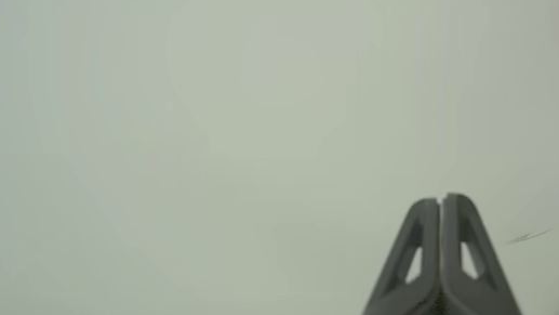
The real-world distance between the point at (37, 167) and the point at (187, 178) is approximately 17.0 centimeters.
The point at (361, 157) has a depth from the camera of 66.6 centimeters.
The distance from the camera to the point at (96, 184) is 72.3 centimeters.
